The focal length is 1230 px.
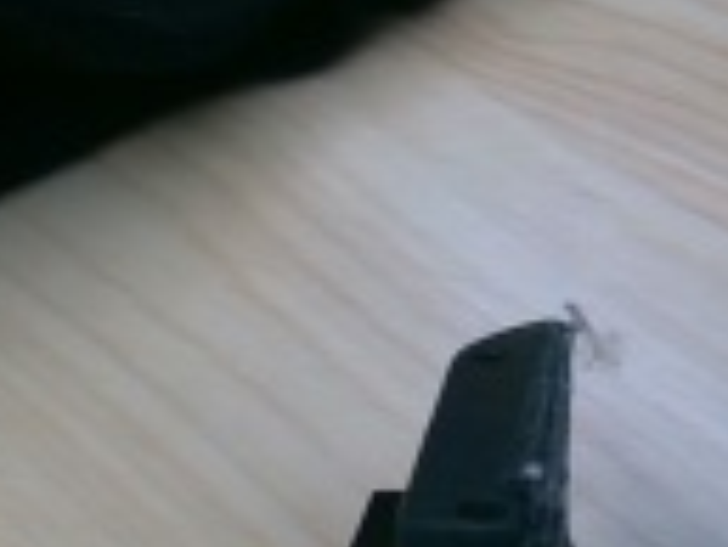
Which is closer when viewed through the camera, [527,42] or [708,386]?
[708,386]

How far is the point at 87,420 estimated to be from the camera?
138 millimetres

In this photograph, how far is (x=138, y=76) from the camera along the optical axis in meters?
0.162

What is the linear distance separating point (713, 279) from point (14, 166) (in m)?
0.086

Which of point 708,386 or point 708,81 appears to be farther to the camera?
point 708,81

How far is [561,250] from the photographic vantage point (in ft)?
0.462

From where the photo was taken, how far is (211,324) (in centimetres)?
14.3

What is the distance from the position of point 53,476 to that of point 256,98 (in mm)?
55

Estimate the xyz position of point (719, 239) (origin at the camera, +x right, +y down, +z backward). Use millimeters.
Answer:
(41, -4, -138)

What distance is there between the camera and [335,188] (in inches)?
5.98

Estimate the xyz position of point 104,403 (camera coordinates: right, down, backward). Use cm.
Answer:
(-2.7, 1.4, -13.9)

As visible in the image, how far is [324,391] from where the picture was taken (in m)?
0.135

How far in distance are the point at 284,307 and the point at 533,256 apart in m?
0.029

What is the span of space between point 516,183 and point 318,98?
0.096ft

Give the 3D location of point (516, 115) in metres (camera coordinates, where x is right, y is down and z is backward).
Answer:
(0.019, -0.020, -0.155)

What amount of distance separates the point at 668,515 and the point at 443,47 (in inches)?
2.87

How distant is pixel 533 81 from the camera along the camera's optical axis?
6.22 inches

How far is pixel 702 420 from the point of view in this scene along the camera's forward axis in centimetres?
12.4

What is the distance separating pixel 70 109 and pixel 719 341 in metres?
0.085

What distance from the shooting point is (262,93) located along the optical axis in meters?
0.164
